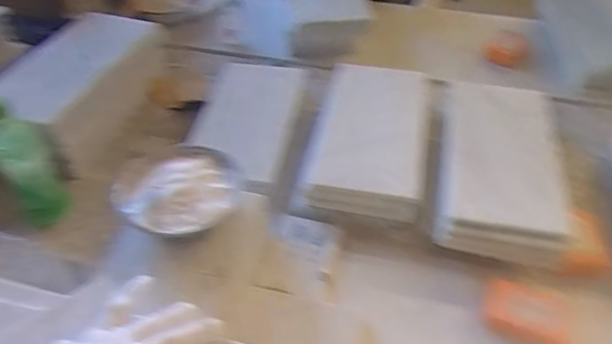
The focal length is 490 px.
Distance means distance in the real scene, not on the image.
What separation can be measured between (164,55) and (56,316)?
2.307 feet

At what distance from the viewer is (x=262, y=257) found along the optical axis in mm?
637

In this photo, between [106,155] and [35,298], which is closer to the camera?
[35,298]

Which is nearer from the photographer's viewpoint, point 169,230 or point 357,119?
point 169,230

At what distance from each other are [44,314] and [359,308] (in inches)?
13.56

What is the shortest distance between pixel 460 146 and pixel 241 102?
429 mm

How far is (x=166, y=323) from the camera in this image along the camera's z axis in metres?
0.427

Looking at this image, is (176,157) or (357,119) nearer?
(176,157)

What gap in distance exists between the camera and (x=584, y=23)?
0.899 meters

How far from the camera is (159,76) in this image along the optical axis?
3.343ft

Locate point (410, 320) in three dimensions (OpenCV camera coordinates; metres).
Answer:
(0.127, 0.182, 0.598)

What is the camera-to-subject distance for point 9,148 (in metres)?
0.640

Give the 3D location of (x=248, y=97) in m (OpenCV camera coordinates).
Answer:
(-0.111, -0.143, 0.945)

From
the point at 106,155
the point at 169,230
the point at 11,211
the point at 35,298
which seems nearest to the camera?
the point at 35,298

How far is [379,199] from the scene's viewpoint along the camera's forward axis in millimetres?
678

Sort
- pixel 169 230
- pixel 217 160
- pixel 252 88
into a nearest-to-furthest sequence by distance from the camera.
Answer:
pixel 169 230 → pixel 217 160 → pixel 252 88

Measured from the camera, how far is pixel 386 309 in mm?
608

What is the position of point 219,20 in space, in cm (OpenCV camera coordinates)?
(-19.1, -33.6, 108.4)

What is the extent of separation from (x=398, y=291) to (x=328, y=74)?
488 mm

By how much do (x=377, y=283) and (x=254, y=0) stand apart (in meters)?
0.798

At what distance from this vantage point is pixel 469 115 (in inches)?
30.42

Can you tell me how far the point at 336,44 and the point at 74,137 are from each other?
0.538 metres

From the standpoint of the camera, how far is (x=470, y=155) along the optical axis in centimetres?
70.4
